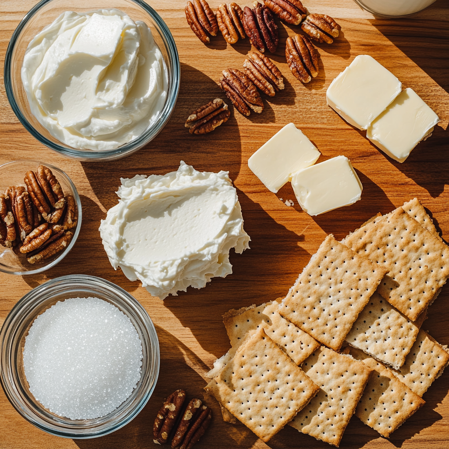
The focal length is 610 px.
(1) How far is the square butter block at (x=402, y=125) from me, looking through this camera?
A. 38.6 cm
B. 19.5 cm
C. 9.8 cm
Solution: A
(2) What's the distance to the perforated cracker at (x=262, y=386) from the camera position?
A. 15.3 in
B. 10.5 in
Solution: A
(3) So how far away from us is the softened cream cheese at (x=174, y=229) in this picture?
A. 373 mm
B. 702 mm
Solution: A
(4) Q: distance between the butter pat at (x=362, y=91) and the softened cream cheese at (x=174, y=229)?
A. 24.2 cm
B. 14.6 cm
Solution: B
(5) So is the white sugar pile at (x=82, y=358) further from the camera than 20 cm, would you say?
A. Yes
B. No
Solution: A
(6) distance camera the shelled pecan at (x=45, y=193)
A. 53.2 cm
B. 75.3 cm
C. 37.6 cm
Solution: C
